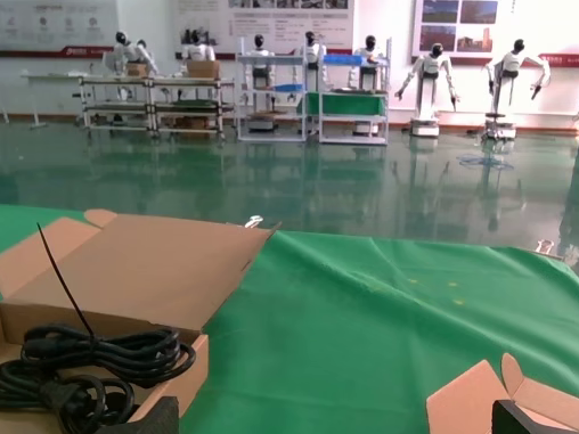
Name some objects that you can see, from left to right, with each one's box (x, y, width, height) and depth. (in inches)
coiled black cable: [21, 325, 175, 63]; 15.0 in
white humanoid robot: [107, 31, 51, 44]; 197.5 in
small brown cardboard box: [127, 63, 21, 14]; 194.3 in
white humanoid robot: [182, 30, 33, 38]; 190.6 in
small brown cardboard box: [187, 60, 33, 20]; 182.5 in
white metal shelf rack: [234, 39, 74, 103]; 197.4 in
white humanoid robot: [245, 34, 31, 97]; 192.4 in
white humanoid robot: [293, 31, 35, 61]; 176.5 in
white metal shelf rack: [317, 39, 75, 107]; 190.2 in
white humanoid robot: [348, 35, 37, 101]; 179.6 in
white humanoid robot: [395, 43, 64, 94]; 184.6 in
white humanoid robot: [484, 39, 67, 101]; 181.0 in

